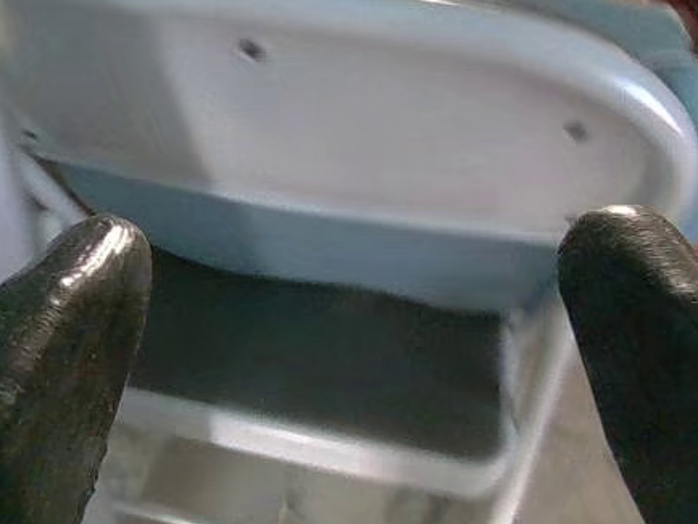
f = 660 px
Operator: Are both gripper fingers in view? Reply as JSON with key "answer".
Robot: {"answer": "yes"}
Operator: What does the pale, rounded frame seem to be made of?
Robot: Painted metal, it seems
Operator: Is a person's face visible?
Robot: No, no face is visible.
Operator: Tell me the distance from the camera to the spot at x=339, y=166.
Robot: About 36.4 cm.
